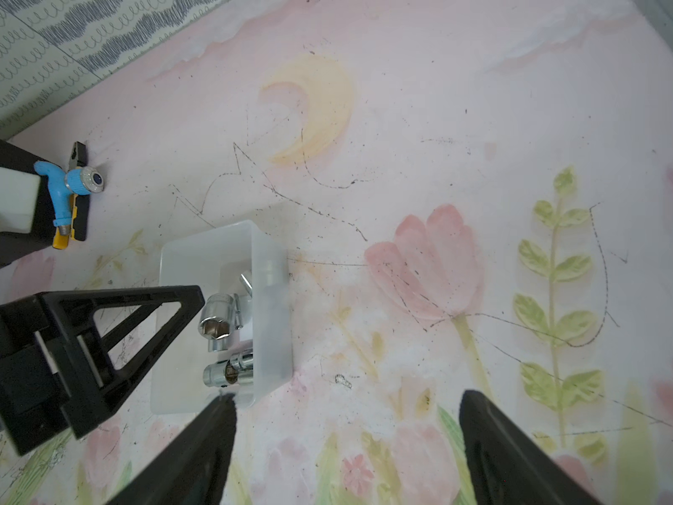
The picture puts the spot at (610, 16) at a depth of 257 millimetres.
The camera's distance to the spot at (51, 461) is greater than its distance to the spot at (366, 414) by 116 millimetres.
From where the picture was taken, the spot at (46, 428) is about 148 millimetres away.
